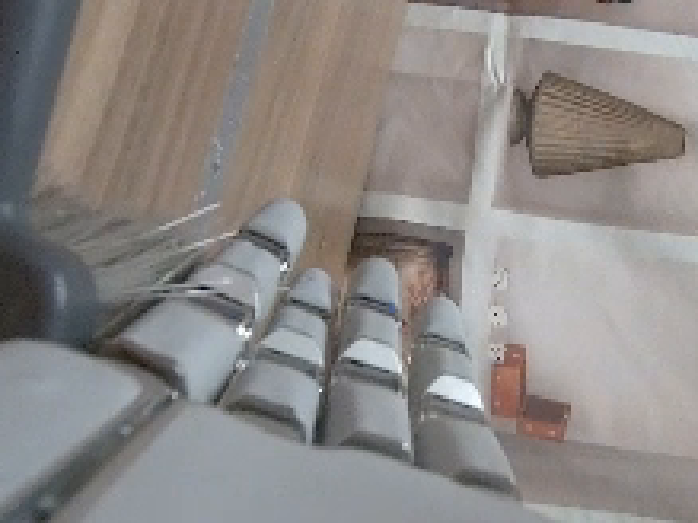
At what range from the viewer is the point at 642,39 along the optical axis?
1.725 feet

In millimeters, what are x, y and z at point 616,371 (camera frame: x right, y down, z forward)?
(194, 73, 481)

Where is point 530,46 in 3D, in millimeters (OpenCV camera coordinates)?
(145, -155, 541)

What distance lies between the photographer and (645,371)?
0.477 meters

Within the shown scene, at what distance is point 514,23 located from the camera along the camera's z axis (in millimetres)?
547

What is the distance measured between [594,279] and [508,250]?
66 mm

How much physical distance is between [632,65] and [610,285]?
0.162 meters

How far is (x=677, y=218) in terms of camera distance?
1.620ft

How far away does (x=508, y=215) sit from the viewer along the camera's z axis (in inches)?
20.41

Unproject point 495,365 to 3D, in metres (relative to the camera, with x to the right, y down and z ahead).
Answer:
(0.108, 0.069, 0.498)

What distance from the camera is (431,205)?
519mm

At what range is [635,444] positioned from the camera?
1.537ft

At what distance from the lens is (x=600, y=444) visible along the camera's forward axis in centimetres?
47.3

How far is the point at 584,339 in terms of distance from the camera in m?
0.490
